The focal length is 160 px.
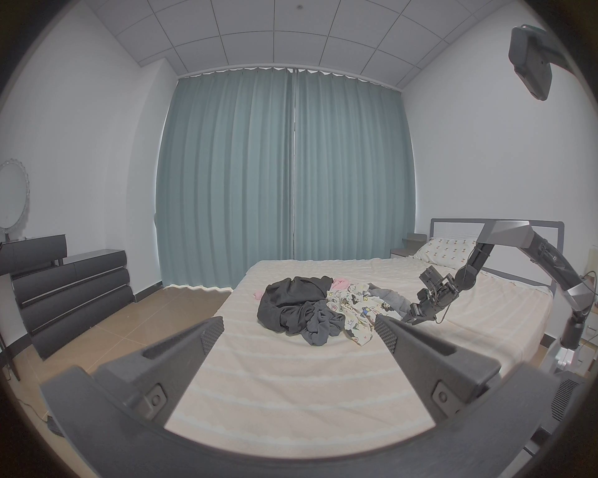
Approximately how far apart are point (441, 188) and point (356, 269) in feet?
4.715

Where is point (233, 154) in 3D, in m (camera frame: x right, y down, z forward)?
(-0.702, -0.923, 1.583)

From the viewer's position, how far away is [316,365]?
346 mm

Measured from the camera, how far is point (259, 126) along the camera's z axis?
157.7 centimetres

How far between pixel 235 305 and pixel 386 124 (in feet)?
8.499

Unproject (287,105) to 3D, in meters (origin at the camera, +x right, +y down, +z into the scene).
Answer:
(-0.122, -1.593, 1.579)

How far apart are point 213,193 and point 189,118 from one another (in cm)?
108.1

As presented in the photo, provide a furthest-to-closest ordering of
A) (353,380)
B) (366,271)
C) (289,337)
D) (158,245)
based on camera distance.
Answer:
(158,245) > (366,271) > (289,337) > (353,380)

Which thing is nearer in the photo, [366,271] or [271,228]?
[366,271]

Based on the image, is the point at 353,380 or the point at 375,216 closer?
the point at 353,380

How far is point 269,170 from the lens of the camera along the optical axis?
1647 millimetres

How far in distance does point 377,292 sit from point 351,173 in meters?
1.519

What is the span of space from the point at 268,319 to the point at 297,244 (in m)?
1.276

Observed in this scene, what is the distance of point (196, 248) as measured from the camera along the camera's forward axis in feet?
5.409

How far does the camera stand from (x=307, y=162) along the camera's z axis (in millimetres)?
1677

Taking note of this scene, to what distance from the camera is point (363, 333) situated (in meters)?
0.439

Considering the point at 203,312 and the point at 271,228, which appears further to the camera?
the point at 271,228

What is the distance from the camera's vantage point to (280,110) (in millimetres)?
1580

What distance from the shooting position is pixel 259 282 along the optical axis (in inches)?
37.15

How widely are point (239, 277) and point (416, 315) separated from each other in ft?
5.558

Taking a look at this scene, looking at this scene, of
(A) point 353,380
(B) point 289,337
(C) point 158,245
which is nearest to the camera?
(A) point 353,380

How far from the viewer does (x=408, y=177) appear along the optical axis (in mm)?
1837

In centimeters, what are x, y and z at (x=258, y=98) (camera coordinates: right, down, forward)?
(-47.8, -169.9, 153.3)
